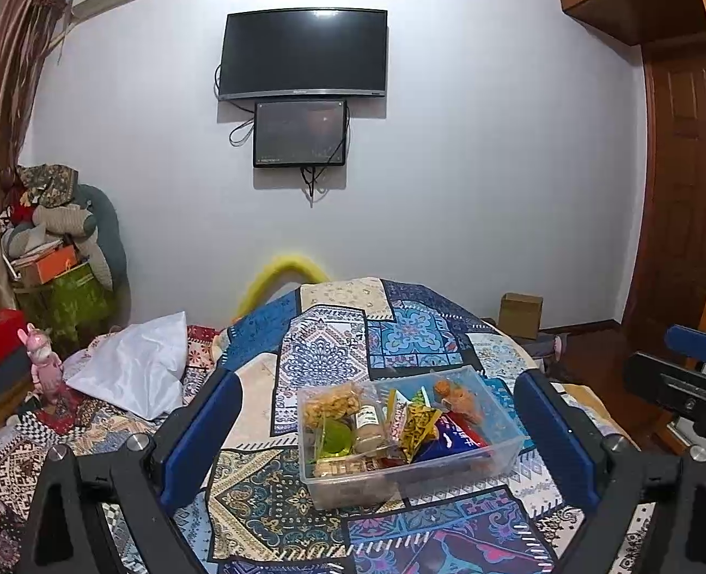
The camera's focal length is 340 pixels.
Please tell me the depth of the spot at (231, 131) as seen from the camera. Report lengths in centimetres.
130.8 cm
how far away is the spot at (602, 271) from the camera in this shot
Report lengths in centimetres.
170.4 cm
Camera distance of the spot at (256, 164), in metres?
1.301 m
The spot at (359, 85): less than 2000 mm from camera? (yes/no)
Yes
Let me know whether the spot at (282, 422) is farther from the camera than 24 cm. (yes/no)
Yes
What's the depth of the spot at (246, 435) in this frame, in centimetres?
44.3 cm
